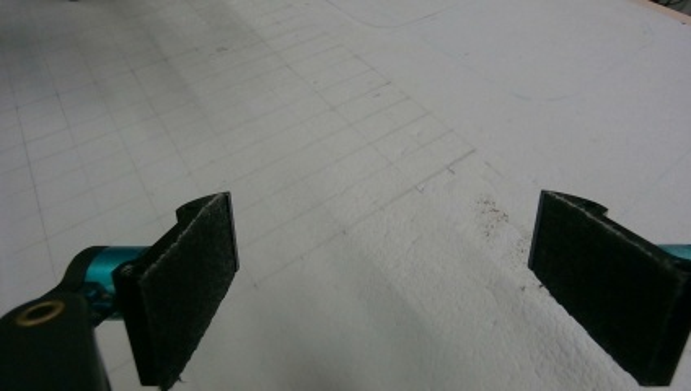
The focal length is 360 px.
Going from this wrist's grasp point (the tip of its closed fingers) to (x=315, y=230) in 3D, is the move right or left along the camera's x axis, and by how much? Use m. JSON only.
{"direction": "left", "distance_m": 0.023}

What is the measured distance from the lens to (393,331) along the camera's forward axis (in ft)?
0.473

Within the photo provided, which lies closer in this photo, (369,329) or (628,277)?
(628,277)

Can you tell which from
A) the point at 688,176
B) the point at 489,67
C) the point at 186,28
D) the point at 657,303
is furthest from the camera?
the point at 186,28

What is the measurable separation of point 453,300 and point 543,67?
20.1 cm

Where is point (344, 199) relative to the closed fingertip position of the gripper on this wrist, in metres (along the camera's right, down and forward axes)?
(-0.009, -0.004, 0.072)

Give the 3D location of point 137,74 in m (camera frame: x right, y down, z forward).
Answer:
(-0.148, -0.086, 0.251)

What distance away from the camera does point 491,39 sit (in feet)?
0.920

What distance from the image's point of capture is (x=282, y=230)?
0.173 meters

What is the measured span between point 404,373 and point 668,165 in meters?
0.195

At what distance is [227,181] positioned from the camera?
0.192 m

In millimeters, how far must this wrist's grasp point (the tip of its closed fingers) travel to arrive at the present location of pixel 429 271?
63

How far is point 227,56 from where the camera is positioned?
265 millimetres

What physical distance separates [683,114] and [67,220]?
367 mm

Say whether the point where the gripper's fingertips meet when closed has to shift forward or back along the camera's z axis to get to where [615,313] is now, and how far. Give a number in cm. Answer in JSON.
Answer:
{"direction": "back", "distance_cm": 4.3}

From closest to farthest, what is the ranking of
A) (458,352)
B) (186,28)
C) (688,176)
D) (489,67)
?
(458,352)
(688,176)
(489,67)
(186,28)

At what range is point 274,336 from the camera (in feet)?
0.468

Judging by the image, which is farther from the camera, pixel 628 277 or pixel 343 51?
pixel 343 51

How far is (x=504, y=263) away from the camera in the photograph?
0.163 meters

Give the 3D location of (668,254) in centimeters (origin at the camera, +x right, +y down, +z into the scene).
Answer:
(5.7, 1.1, 6.2)

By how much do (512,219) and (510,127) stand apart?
70 mm

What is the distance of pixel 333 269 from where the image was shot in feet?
0.527

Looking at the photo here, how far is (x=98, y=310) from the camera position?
67 millimetres

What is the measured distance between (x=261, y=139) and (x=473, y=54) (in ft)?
0.570

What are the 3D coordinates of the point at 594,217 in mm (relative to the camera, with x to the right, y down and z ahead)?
(53, 5, 74)

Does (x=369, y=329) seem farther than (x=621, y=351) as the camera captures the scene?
Yes

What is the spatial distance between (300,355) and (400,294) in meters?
0.049
